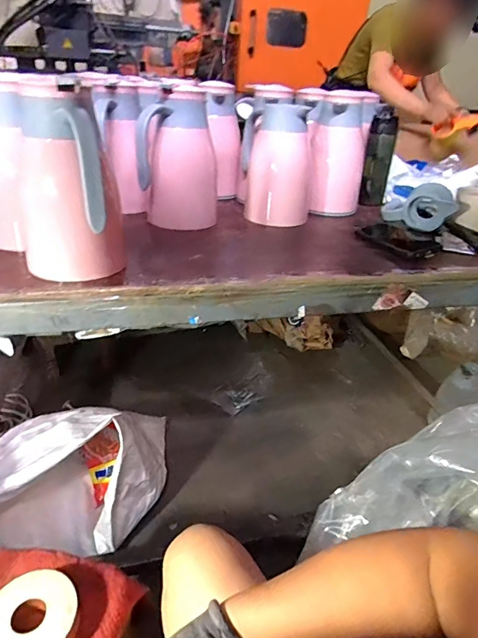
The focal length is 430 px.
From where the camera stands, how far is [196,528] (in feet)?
1.70

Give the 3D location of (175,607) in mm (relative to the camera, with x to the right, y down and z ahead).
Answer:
(-73, 332, 493)

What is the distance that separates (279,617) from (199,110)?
769mm

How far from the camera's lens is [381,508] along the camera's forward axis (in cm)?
61.6

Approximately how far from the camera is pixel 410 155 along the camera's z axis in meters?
1.74

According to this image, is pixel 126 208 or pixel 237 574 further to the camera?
pixel 126 208

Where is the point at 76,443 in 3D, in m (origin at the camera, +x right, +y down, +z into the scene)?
(-0.316, 0.242, 0.830)

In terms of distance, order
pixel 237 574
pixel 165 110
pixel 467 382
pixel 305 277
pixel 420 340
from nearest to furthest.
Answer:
pixel 237 574 → pixel 305 277 → pixel 165 110 → pixel 420 340 → pixel 467 382

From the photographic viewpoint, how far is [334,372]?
64.51 inches

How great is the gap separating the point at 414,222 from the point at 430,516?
565 millimetres

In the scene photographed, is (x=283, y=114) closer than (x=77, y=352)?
Yes

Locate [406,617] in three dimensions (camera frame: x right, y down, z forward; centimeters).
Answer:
(12.7, 22.7, 32.5)

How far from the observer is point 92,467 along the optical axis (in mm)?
1060

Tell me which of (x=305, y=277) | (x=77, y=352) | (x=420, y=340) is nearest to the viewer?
(x=305, y=277)

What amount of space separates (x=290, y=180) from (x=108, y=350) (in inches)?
37.73

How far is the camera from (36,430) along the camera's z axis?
92.2 cm

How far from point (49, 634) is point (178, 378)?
1.09m

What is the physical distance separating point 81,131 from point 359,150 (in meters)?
0.70

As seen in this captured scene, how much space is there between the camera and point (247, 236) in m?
0.92

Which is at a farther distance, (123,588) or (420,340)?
(420,340)

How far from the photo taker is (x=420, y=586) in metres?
0.33

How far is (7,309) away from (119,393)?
40.13 inches

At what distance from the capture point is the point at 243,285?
2.004ft
